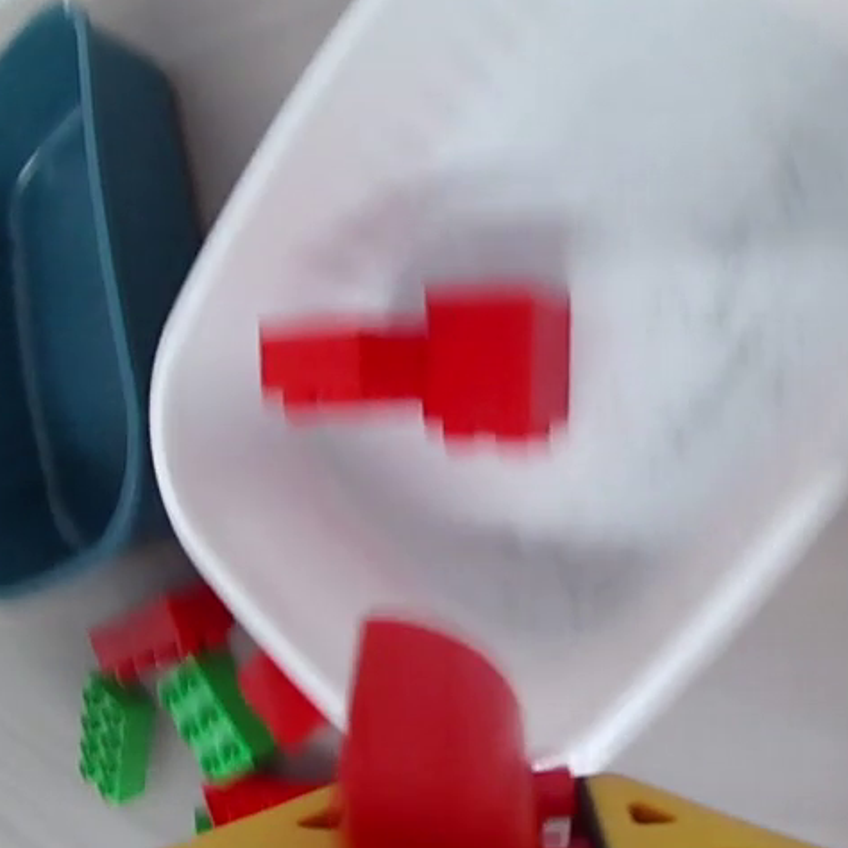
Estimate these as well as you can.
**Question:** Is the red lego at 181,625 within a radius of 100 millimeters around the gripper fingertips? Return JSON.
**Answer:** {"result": false}

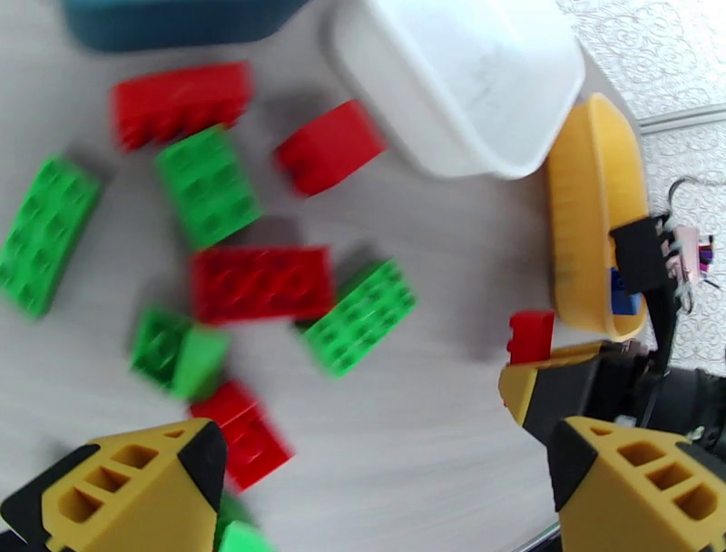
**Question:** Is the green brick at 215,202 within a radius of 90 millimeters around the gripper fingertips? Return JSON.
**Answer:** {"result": false}

